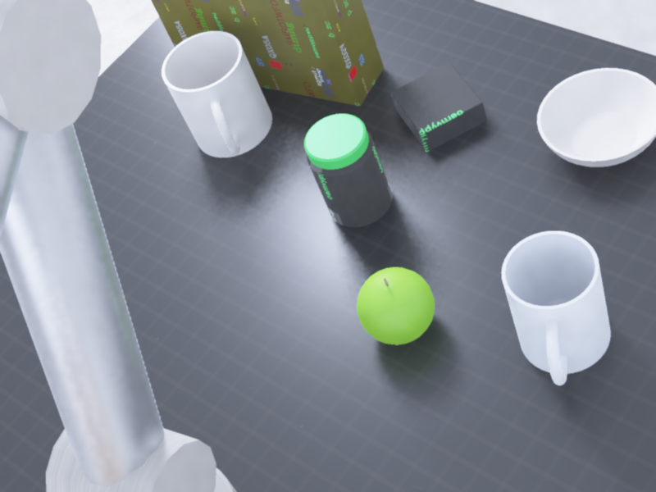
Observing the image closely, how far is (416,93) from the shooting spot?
50.43 inches

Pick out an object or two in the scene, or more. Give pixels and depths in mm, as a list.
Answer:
- mug (220, 105): 1282 mm
- jar (348, 170): 1157 mm

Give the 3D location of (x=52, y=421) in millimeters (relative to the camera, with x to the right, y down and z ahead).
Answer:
(-271, 172, 1185)

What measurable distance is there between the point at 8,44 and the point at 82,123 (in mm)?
758

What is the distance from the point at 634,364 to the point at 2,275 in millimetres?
688

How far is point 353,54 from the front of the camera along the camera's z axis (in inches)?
50.93

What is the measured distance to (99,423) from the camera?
35.31 inches

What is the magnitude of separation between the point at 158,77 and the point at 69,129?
0.69 m

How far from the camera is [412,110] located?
1268 millimetres

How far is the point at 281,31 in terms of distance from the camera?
4.234ft

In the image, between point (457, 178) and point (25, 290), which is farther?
point (457, 178)

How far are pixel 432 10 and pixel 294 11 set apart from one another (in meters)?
0.22

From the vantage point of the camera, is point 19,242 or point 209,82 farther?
point 209,82

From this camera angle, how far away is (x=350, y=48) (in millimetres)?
1286

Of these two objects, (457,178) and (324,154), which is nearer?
(324,154)

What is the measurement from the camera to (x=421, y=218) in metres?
1.21

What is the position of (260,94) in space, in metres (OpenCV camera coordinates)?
(-0.075, -0.167, 1.328)

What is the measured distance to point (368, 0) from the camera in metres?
1.44
